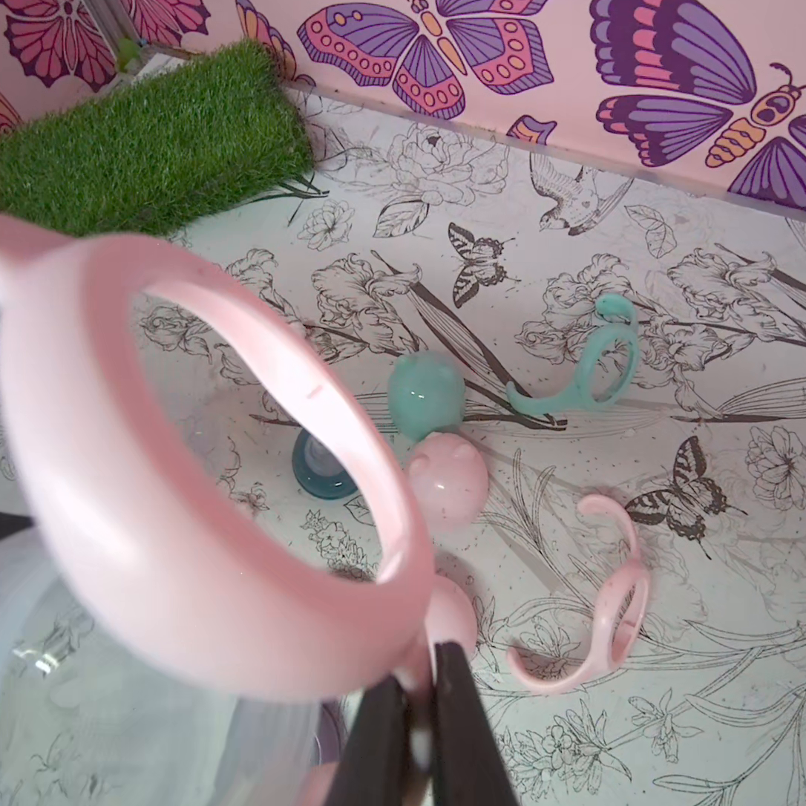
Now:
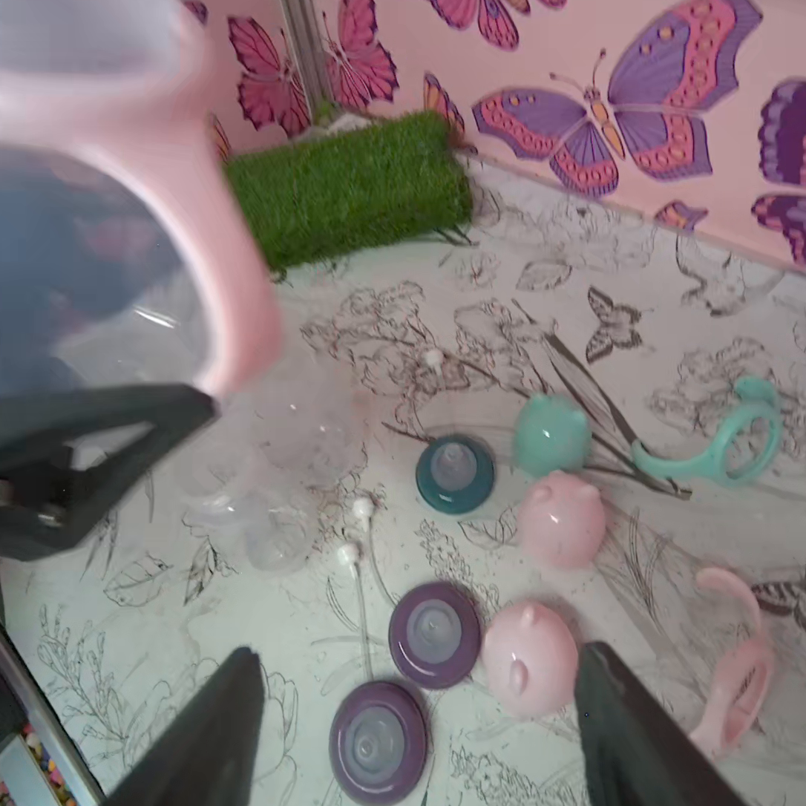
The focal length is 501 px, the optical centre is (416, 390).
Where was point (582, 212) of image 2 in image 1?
[432, 140]
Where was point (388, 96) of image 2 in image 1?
[201, 27]
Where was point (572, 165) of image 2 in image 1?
[416, 88]
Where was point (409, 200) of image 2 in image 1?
[238, 155]
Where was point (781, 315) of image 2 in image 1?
[633, 224]
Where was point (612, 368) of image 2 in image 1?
[480, 308]
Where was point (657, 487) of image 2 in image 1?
[534, 424]
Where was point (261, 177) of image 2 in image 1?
[59, 149]
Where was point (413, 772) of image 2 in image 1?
hidden
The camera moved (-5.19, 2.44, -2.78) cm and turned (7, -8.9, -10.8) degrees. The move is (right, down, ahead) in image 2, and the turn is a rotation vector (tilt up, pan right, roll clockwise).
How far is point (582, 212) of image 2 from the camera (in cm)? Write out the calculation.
Same point in image 1: (432, 140)
Lens distortion: small, but non-square pixels can throw off triangulation
Estimated depth ≈ 61.2 cm
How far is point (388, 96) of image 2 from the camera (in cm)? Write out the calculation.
Same point in image 1: (201, 27)
Lens distortion: small, but non-square pixels can throw off triangulation
Estimated depth ≈ 76.5 cm
